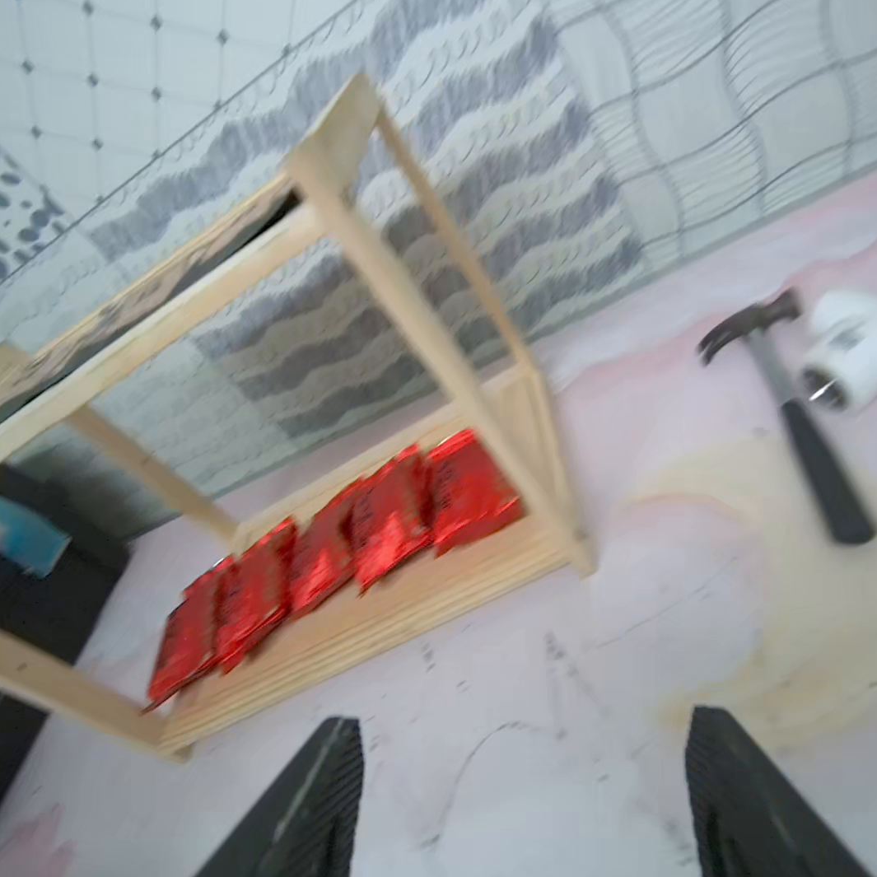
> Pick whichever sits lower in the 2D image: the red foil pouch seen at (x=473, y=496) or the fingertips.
the fingertips
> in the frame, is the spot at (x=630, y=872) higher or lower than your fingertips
lower
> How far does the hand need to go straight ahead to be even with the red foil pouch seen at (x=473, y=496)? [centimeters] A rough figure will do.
21
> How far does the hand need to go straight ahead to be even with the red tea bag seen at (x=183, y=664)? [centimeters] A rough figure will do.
19
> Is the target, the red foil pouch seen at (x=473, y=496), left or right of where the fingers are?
left
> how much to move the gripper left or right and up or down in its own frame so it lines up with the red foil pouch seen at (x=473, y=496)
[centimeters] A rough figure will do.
left by 3, down by 9
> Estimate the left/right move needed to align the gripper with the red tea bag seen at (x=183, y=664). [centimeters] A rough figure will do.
left by 22
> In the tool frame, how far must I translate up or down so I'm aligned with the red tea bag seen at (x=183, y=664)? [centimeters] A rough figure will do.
down by 20
